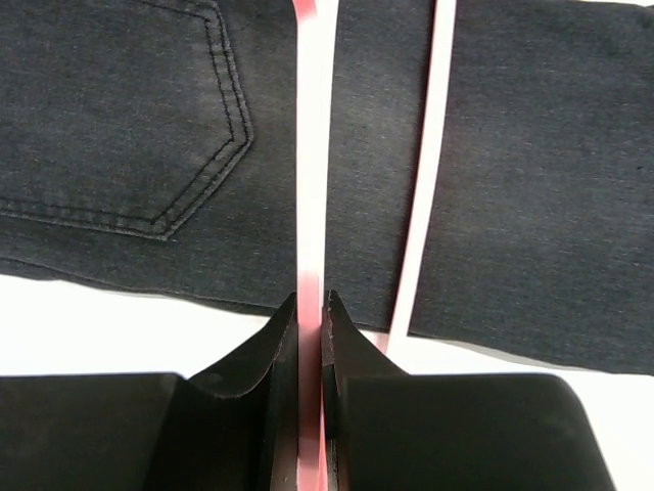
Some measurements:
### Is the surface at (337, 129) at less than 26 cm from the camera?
yes

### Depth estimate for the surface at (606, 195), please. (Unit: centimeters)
About 18 cm.

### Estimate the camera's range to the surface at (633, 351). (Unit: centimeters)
That's 18 cm.

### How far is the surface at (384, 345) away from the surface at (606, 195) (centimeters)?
Somewhere around 12 cm.

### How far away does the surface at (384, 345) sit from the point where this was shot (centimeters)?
Its depth is about 20 cm.

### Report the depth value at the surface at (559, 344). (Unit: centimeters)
Close to 18 cm.

